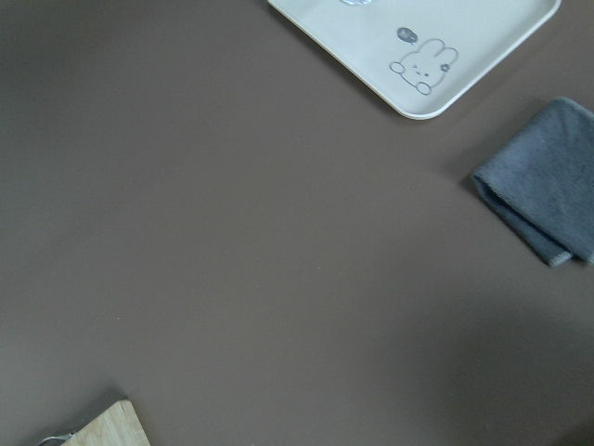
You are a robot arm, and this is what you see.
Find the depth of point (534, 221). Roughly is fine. 39 centimeters
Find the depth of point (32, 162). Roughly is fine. 59 centimeters
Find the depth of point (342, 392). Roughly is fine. 40 centimeters
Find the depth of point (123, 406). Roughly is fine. 44 centimeters
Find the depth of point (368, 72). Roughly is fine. 50 centimeters
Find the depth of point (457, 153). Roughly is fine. 44 centimeters
